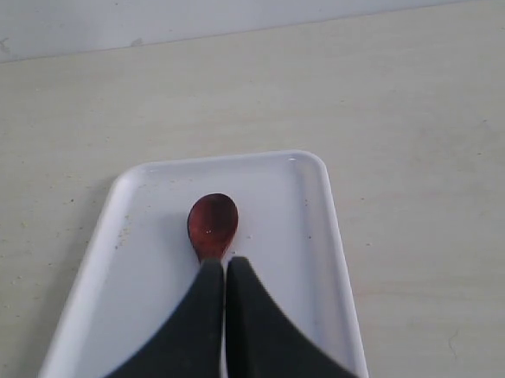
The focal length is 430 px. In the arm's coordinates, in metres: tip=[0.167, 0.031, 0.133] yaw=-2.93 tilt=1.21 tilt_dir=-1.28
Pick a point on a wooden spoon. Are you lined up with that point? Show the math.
Wooden spoon: at (214, 223)
Going straight down, the gripper lands: below the picture
Gap right in the picture ≈ -0.034 m
Gap up in the picture ≈ 0.155 m
Picture right, in the arm's axes = (cos(yaw), sin(yaw)) = (cos(-2.93), sin(-2.93)) = (-0.978, -0.210)
Picture up, in the arm's axes = (-sin(yaw), cos(yaw)) = (0.210, -0.978)
Move = gap right × picture right + gap up × picture up = -0.034 × (-0.978, -0.210) + 0.155 × (0.210, -0.978) = (0.066, -0.144) m
Target = tip + move = (0.167, 0.031) + (0.066, -0.144) = (0.233, -0.113) m
Length of the move = √(0.066² + (-0.144)²) = 0.158 m
Lined up (within 0.02 m)? 0.158 ≥ 0.02, so no
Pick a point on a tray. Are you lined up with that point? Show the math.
Tray: at (125, 270)
Going straight down, the gripper lands: below the picture
Gap right in the picture ≈ -0.106 m
Gap up in the picture ≈ 0.130 m
Picture right, in the arm's axes = (cos(yaw), sin(yaw)) = (cos(-2.93), sin(-2.93)) = (-0.978, -0.210)
Picture up, in the arm's axes = (-sin(yaw), cos(yaw)) = (0.210, -0.978)
Move = gap right × picture right + gap up × picture up = -0.106 × (-0.978, -0.210) + 0.130 × (0.210, -0.978) = (0.131, -0.105) m
Target = tip + move = (0.167, 0.031) + (0.131, -0.105) = (0.298, -0.074) m
Length of the move = √(0.131² + (-0.105)²) = 0.168 m
Lined up (within 0.02 m)? 0.168 ≥ 0.02, so no
